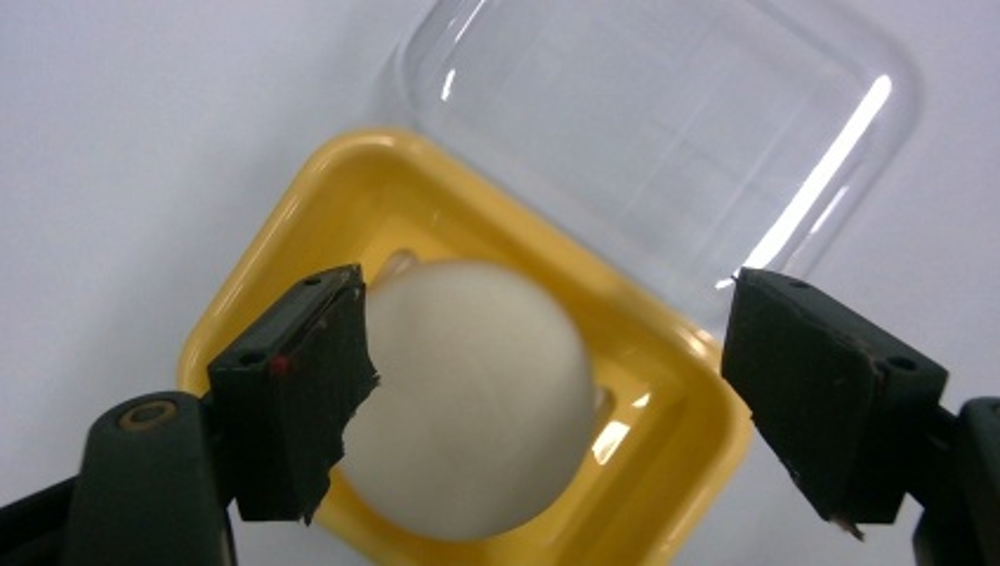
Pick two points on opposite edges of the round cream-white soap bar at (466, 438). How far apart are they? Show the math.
Physical span ≈ 6.3 cm
Edge pixels: (450, 537), (495, 268)
Apparent span = sqrt((495 - 450)^2 + (537 - 268)^2) = 273 px
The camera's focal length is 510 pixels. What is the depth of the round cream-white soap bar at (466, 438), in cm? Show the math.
Distance from the camera = focal length * physical span / apparent span = 510 * 6.3 / 273 = 11.8 cm
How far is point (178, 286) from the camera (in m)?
0.165
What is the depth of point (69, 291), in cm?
16.7
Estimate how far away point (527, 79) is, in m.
0.160
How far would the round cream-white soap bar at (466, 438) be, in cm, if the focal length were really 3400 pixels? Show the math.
Distance from the camera = focal length * physical span / apparent span = 3400 * 6.3 / 273 = 78.5 cm
